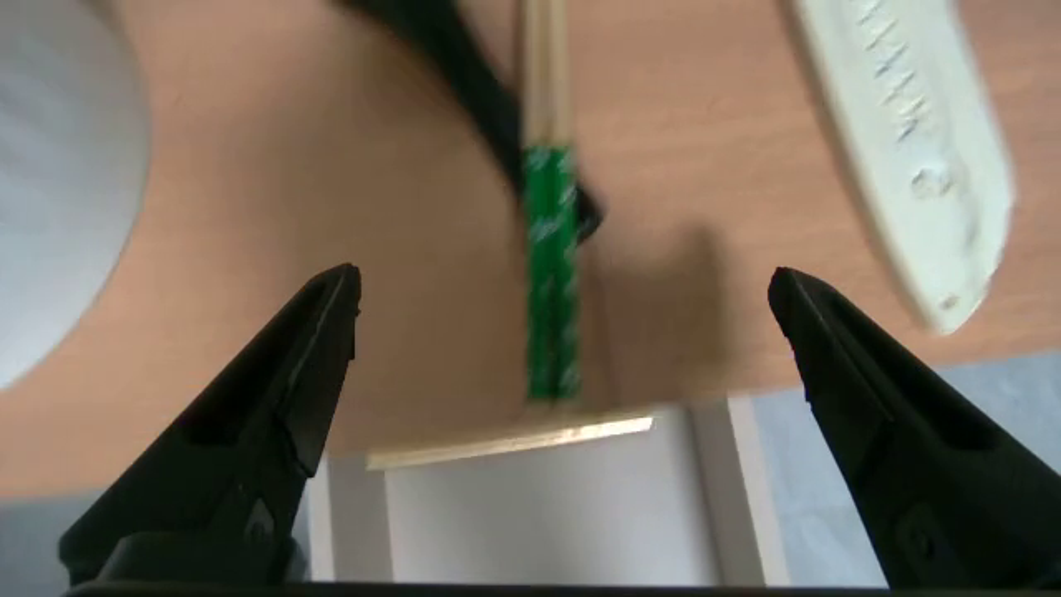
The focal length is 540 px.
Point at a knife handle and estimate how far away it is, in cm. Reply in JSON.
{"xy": [909, 148], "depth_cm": 18.2}
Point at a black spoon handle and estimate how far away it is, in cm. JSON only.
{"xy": [450, 78], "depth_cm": 19.6}
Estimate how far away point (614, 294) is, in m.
0.18
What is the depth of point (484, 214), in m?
0.20
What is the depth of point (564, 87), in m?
0.20
